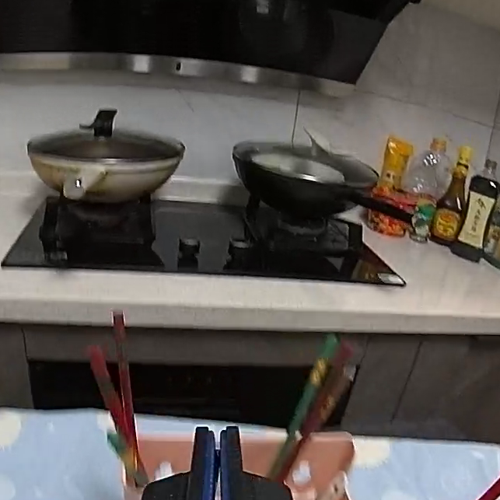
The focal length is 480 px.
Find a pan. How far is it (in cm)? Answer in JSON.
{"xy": [300, 180], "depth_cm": 87.7}
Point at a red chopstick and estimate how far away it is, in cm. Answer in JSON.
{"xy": [119, 317], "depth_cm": 33.5}
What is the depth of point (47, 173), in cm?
82.8
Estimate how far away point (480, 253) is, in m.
1.104
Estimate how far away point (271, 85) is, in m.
1.135
